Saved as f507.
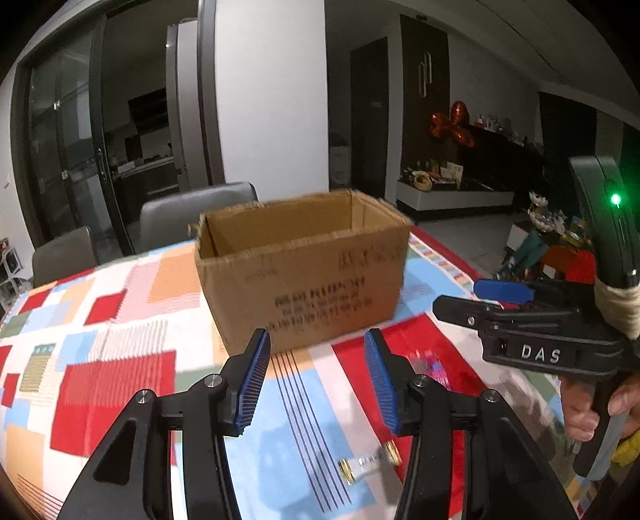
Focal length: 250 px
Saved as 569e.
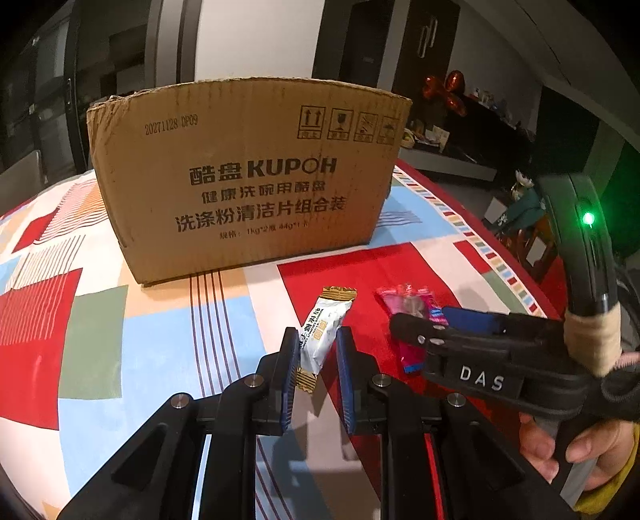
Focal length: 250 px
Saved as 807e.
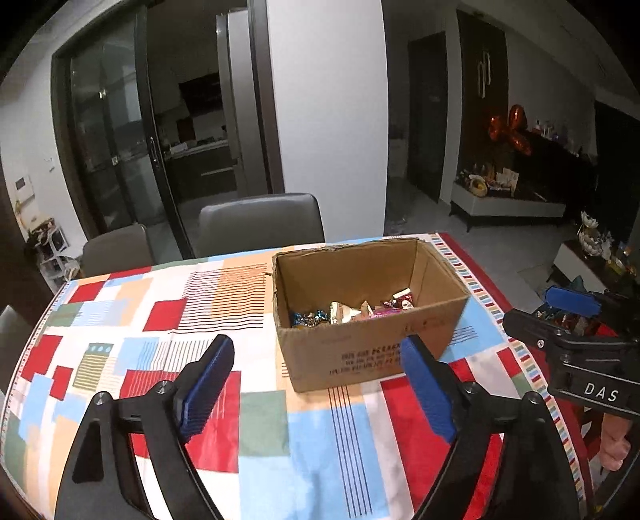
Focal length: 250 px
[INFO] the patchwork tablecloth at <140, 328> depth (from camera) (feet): 1.4
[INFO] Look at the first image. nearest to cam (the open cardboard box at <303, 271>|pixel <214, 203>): open cardboard box at <303, 271>
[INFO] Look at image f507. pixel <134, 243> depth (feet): 7.2
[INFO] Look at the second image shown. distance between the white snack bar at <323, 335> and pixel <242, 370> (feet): 0.2
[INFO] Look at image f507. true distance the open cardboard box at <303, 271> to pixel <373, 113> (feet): 9.9
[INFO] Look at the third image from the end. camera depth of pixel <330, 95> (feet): 9.2
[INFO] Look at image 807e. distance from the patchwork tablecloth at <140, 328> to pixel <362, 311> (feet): 1.6
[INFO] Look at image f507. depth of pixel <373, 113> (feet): 8.1
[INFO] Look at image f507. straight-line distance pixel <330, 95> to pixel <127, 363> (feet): 12.0
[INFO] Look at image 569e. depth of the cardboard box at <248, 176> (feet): 0.5
